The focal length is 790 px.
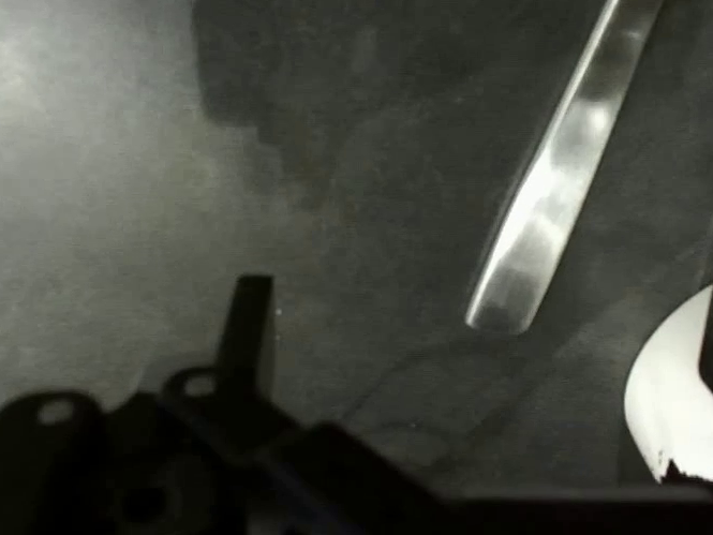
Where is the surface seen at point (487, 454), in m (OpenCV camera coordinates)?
(0.040, 0.057, 0.246)

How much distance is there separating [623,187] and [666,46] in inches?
1.42

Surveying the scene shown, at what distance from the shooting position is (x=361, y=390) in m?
0.224

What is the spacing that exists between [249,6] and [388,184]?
5.3cm

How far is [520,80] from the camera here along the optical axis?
0.574ft

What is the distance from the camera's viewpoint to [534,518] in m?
0.091

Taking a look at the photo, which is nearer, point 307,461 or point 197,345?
point 307,461

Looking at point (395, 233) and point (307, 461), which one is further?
point (395, 233)

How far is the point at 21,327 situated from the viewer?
0.197 metres

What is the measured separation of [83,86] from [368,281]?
8.3cm

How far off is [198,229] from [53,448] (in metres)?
0.095

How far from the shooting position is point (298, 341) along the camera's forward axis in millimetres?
211

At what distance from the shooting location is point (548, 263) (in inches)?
8.08

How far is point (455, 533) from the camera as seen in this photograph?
3.13 inches

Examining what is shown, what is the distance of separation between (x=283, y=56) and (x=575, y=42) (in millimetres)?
64

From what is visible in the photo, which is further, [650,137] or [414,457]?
[414,457]

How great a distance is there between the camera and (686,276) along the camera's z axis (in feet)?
0.699

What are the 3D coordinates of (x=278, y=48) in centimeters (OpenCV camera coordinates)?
(-1.7, -4.6, 16.4)

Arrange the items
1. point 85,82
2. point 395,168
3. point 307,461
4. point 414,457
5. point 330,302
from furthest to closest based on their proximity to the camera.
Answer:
1. point 414,457
2. point 330,302
3. point 395,168
4. point 85,82
5. point 307,461

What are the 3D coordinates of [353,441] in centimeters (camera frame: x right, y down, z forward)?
(0.0, 2.1, 9.6)

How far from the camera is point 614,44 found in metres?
0.172

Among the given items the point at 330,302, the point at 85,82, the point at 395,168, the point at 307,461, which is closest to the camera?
the point at 307,461

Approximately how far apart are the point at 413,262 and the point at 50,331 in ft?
0.307
